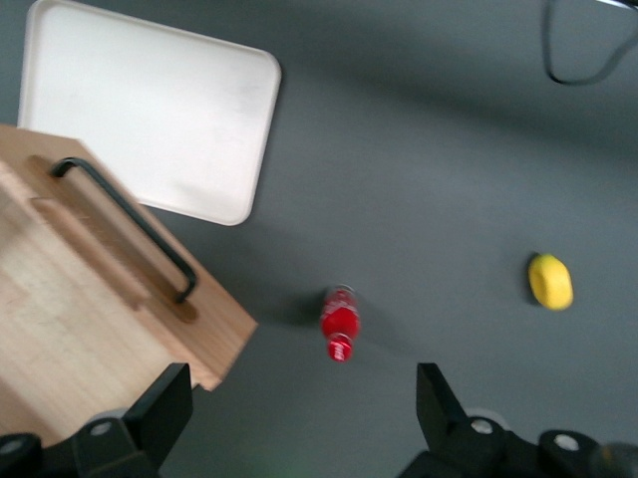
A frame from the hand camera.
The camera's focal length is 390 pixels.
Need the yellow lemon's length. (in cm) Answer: 8.7cm
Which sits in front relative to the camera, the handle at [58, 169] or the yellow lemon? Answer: The handle
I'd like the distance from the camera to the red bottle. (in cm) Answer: 51.3cm
